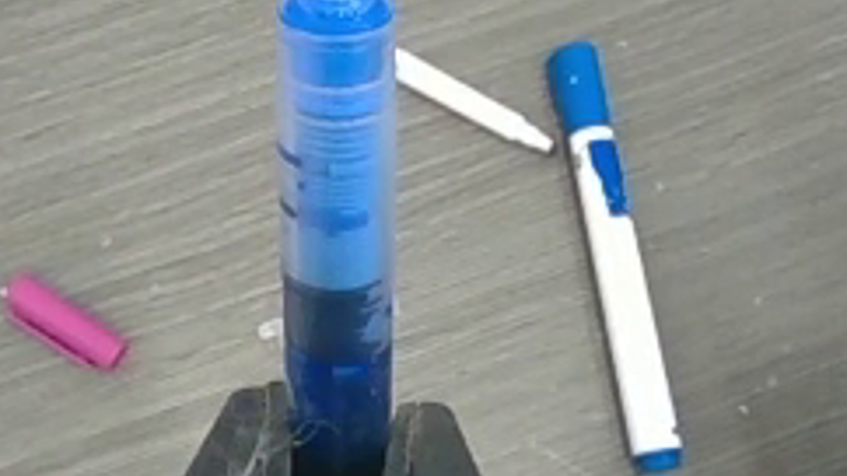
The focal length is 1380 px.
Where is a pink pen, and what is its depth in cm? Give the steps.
Position in the image: (47, 313)
Opposite edges: (8, 288), (118, 362)
Span in pixels = sqrt((118 - 8)^2 + (362 - 288)^2) = 133 px
True span ≈ 4.3 cm
Distance from the camera = focal length * true span / span in pixels = 1380 * 4.3 / 133 = 44.6 cm
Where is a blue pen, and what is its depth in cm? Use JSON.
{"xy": [334, 22], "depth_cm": 10.2}
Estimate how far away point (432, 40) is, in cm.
47.2
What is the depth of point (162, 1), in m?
0.474
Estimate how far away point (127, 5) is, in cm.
47.4
